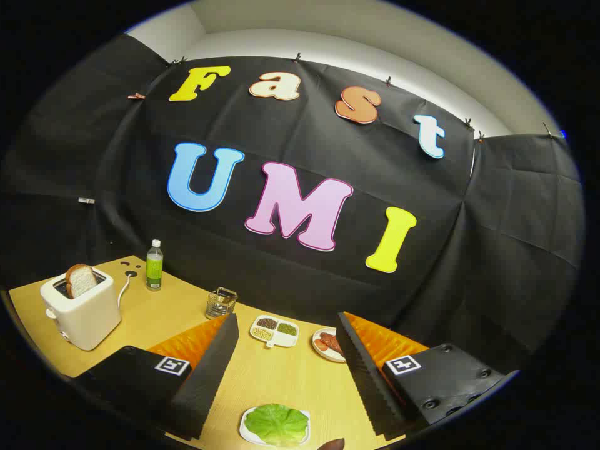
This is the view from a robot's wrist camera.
**Camera-to-surface at (210, 195) range (millimeters)?**
723

**Camera distance of the green-labelled bottle (millimeters)?**
559

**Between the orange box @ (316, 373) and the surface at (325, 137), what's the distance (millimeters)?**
not in the image

**From where the camera sits, does the wooden table @ (262, 375) lie nearer than the surface at (154, 249)? True or false?**
true

